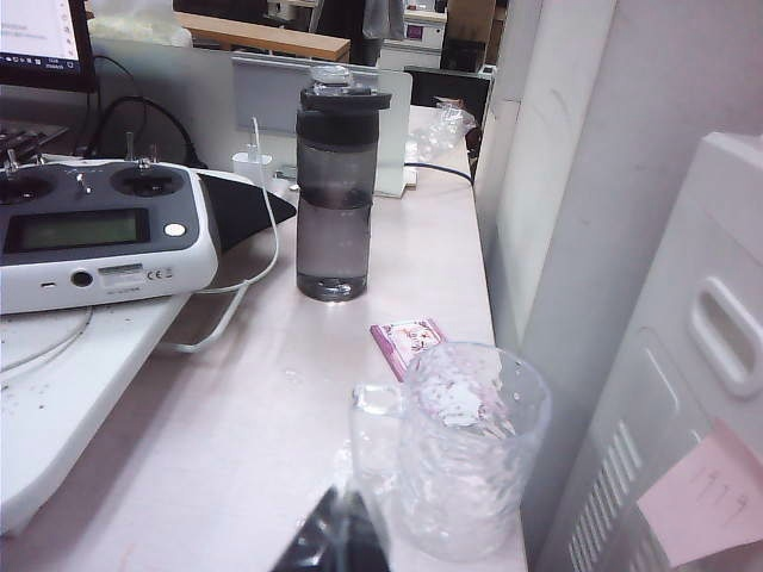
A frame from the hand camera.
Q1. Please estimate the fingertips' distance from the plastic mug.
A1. The straight-line distance between the gripper tips and the plastic mug is 17.6cm.

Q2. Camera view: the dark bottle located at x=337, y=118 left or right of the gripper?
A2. To line up with the dark bottle located at x=337, y=118, the gripper must shift left.

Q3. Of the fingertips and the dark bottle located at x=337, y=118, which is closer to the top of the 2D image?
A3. The dark bottle located at x=337, y=118 is nearer the top of the 2D image than the fingertips.

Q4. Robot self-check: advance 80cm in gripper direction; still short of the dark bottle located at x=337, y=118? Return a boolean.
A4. False

